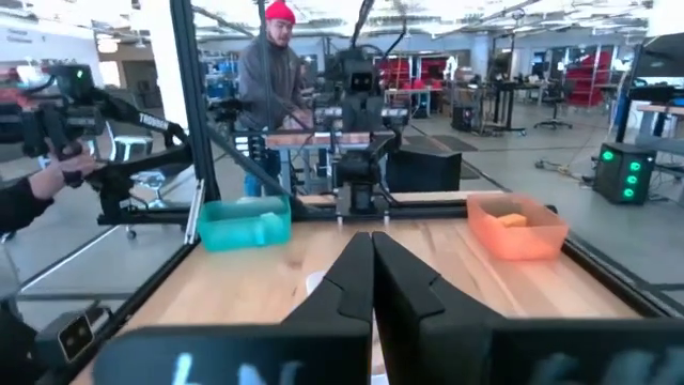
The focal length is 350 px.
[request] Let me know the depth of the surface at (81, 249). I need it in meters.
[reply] Roughly 2.790 meters
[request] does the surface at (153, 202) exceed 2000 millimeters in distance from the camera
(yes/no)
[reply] No
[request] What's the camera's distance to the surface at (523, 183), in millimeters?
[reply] Roughly 3936 millimeters
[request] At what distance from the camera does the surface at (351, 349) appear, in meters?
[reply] Roughly 0.033 meters
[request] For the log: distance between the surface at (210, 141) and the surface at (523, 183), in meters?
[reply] Roughly 3.947 meters
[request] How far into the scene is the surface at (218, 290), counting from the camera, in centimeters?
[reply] Roughly 56.5 centimeters
